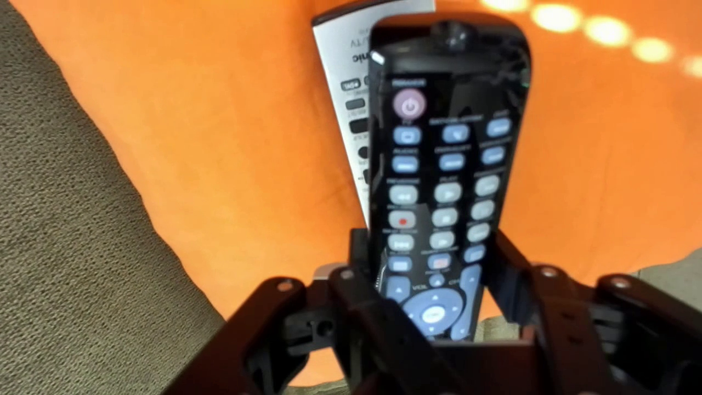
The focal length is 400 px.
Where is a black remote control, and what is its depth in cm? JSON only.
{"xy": [449, 66], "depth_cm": 11.2}
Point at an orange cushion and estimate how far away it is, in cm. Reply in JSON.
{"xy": [193, 74], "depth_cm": 18.3}
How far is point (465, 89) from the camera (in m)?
0.115
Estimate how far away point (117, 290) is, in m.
0.294
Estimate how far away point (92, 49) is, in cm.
18.1
